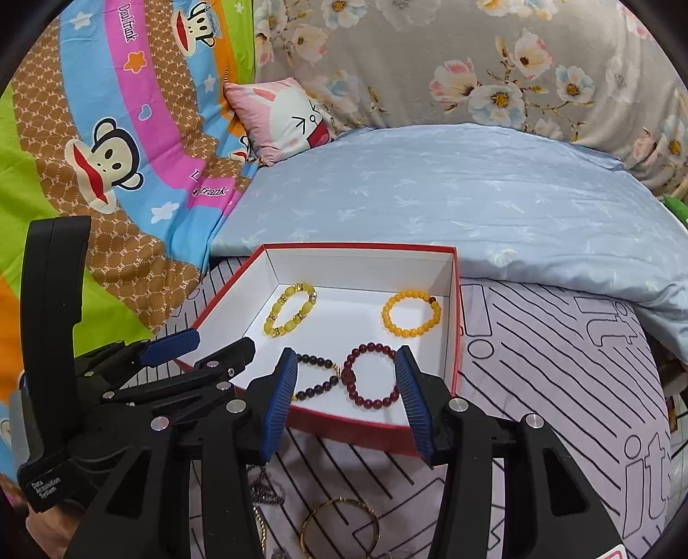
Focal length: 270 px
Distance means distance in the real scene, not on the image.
Input: For the log: distance between the point at (397, 216) and the point at (416, 473)? Answer in a sentence.
Output: It's about 32.5 centimeters.
Input: For the log: distance between the point at (487, 376) and the point at (207, 303)? Answer in a sentence.
Output: It's about 36.5 centimeters.
Input: For the log: distance between the point at (394, 455) and the point at (443, 357)? Answer in a sentence.
Output: It's about 10.0 centimeters.
Input: Need the closer of the point at (416, 473) and the point at (397, 216) to the camera. Answer in a sentence.
Output: The point at (416, 473) is nearer.
Input: camera to the point at (487, 376) distance pls
Tell me briefly.
Output: Approximately 20.3 centimeters.
Input: Verify: the point at (233, 201) has smaller depth from the camera than the point at (394, 455). Reply YES or NO.
Output: NO
Input: Tell me the distance from the viewpoint to the point at (207, 303). Tell me briefly.
Output: Around 35.3 centimeters.
